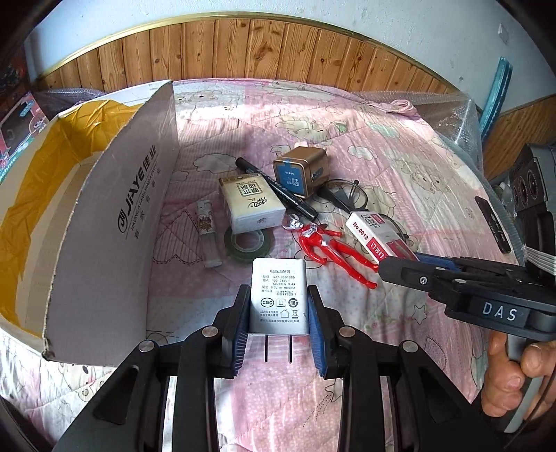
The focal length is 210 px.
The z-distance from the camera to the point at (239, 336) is 3.1 inches.
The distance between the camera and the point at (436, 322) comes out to 7.6 inches.
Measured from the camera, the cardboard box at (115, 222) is 4.7 inches away.
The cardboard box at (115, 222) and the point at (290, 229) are 6.8 inches apart.
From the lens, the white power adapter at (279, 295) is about 4.3 inches away.
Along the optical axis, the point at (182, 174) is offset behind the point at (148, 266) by 3.4 inches.
